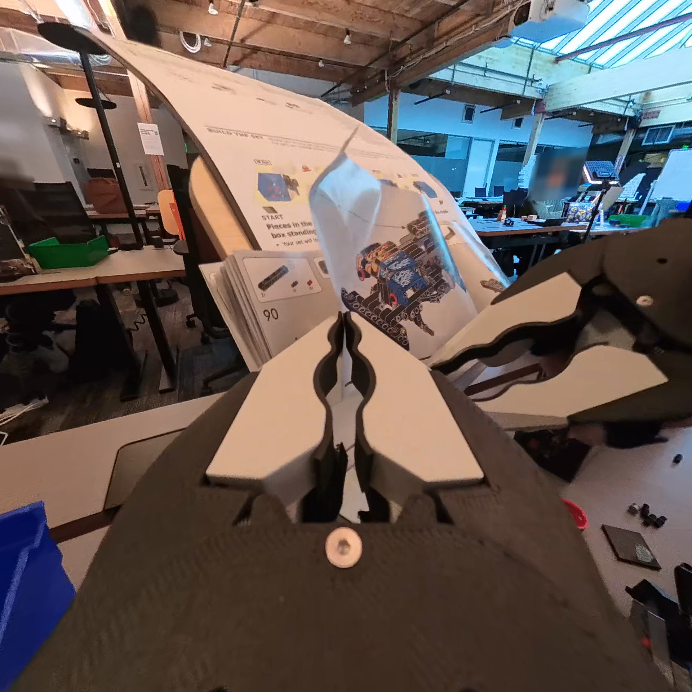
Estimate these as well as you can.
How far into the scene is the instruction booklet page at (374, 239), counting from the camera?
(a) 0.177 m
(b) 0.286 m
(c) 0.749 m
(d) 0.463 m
a
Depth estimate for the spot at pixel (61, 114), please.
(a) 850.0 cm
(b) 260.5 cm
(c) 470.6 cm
c
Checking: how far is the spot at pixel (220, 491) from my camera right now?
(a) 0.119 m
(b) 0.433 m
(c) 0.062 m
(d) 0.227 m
c
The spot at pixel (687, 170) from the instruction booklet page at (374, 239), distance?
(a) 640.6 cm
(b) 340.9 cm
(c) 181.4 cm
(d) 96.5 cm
a
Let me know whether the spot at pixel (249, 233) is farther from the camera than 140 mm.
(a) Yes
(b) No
a
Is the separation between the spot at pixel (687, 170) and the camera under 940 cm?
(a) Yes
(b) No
a
